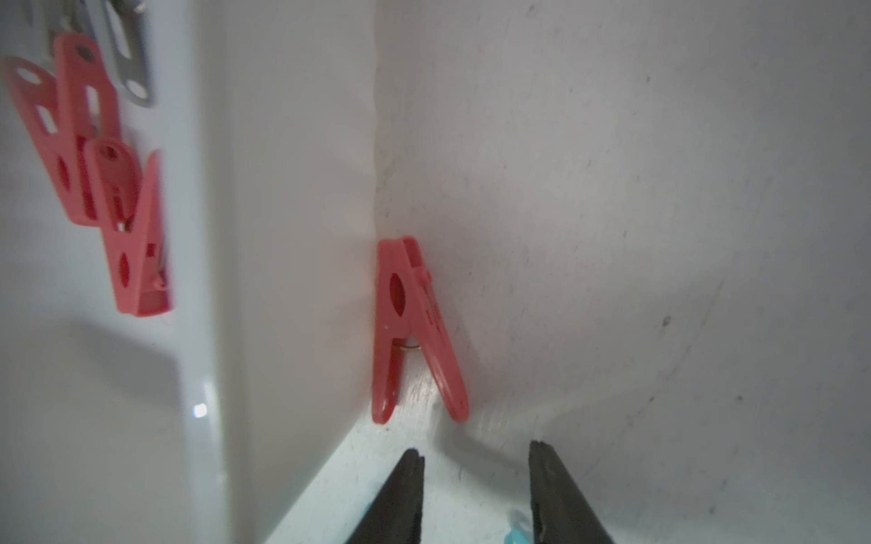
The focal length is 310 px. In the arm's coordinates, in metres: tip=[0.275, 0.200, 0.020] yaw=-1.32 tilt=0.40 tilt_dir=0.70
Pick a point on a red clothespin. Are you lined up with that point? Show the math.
Red clothespin: at (414, 330)
Going straight down, the gripper lands at: (461, 440)
Error right in the image ≈ -0.013 m
Error up in the image ≈ 0.036 m
Image right, in the arm's axes = (cos(yaw), sin(yaw)) = (cos(-1.32), sin(-1.32)) = (0.248, -0.969)
Image up, in the arm's axes = (-sin(yaw), cos(yaw)) = (0.969, 0.248)
Move = error right · image right + error up · image up = -0.013 · (0.248, -0.969) + 0.036 · (0.969, 0.248) = (0.032, 0.022) m
Target = tip + move = (0.275, 0.200) + (0.032, 0.022) = (0.307, 0.222) m
Length of the move = √(0.032² + 0.022²) = 0.039 m
Lined up (within 0.02 m)? 0.039 ≥ 0.02, so no
